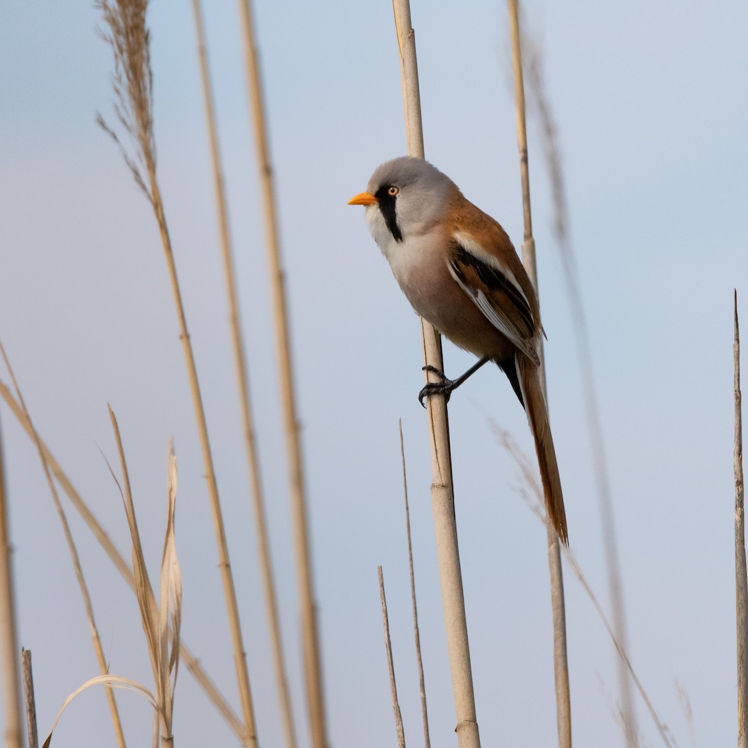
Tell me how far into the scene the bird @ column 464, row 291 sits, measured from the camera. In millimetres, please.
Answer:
441 mm
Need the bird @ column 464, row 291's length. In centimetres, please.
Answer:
14.5 cm
